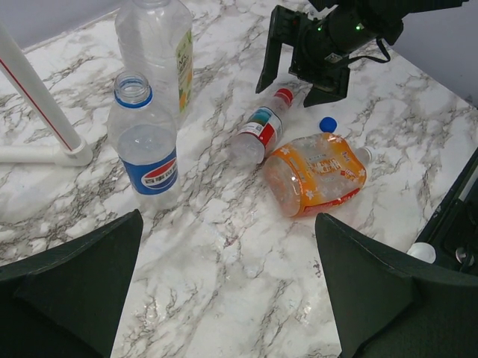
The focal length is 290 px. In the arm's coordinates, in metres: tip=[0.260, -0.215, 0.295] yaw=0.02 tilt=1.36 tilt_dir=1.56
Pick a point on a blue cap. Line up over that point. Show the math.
Blue cap: pixel (327, 124)
Going straight down, the gripper lands at: (208, 292)
Offset right in the picture ≈ 0.201 m
Offset up in the picture ≈ 0.289 m
Picture right, in the arm's axes = (cos(yaw), sin(yaw)) = (cos(0.02), sin(0.02)) = (1.000, 0.020)
Picture up, in the arm's axes = (-sin(yaw), cos(yaw)) = (-0.020, 1.000)
Move = offset right × picture right + offset up × picture up = 0.201 × (1.000, 0.020) + 0.289 × (-0.020, 1.000) = (0.195, 0.293) m
New position = tip + move = (0.260, -0.215) + (0.195, 0.293) = (0.455, 0.078) m
Distance to move = √(0.195² + 0.293²) = 0.352 m
Lined up before moving (within 0.02 m)? 0.352 ≥ 0.02, so no
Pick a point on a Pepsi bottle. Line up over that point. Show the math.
Pepsi bottle: pixel (142, 128)
Going straight down, the gripper lands at: (208, 292)
Offset right in the picture ≈ -0.071 m
Offset up in the picture ≈ 0.110 m
Picture right, in the arm's axes = (cos(yaw), sin(yaw)) = (cos(0.02), sin(0.02)) = (1.000, 0.020)
Picture up, in the arm's axes = (-sin(yaw), cos(yaw)) = (-0.020, 1.000)
Move = offset right × picture right + offset up × picture up = -0.071 × (1.000, 0.020) + 0.110 × (-0.020, 1.000) = (-0.073, 0.109) m
New position = tip + move = (0.260, -0.215) + (-0.073, 0.109) = (0.187, -0.106) m
Distance to move = √((-0.073)² + 0.109²) = 0.131 m
Lined up before moving (within 0.02 m)? 0.131 ≥ 0.02, so no
